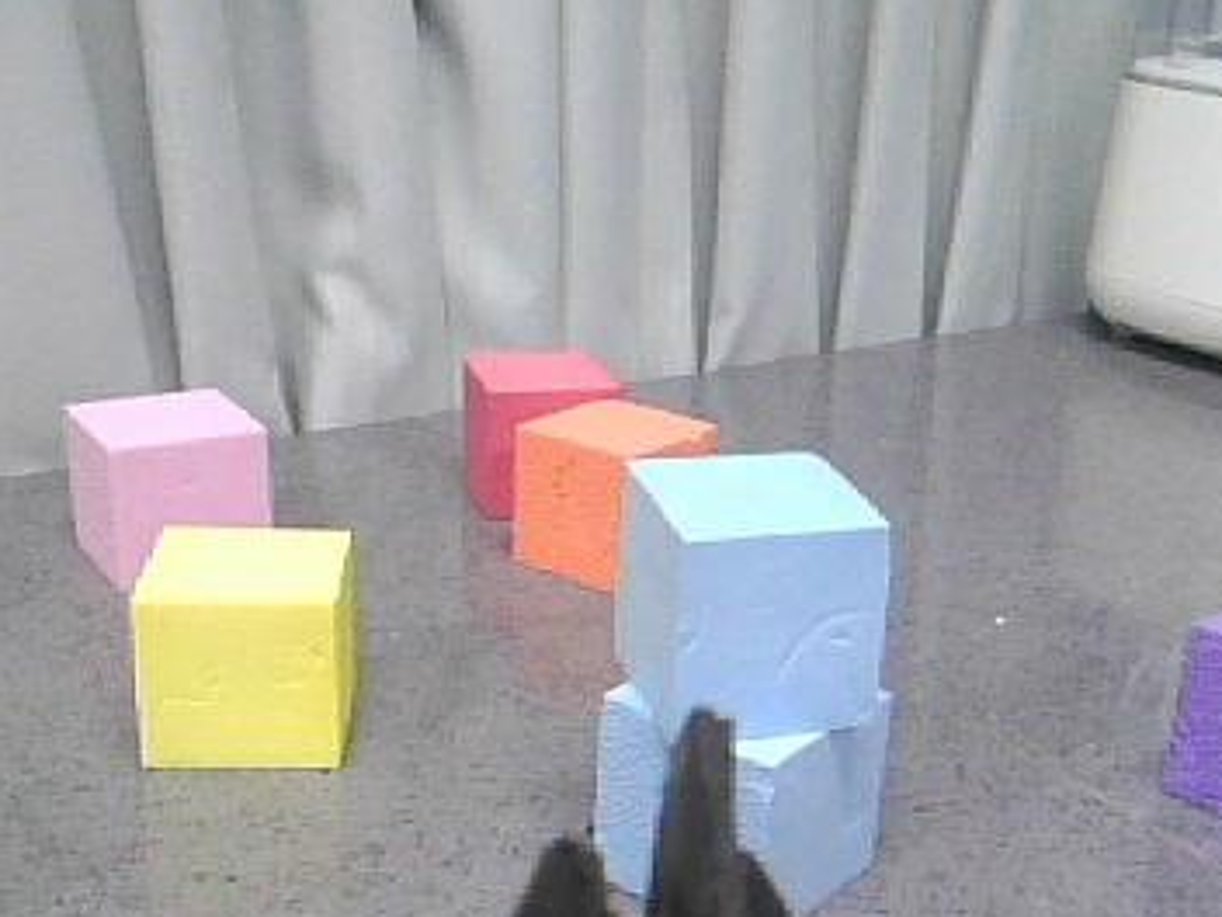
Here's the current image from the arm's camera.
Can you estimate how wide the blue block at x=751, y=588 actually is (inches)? Around 3.0 in across.
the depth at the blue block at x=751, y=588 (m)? The depth is 0.440 m.
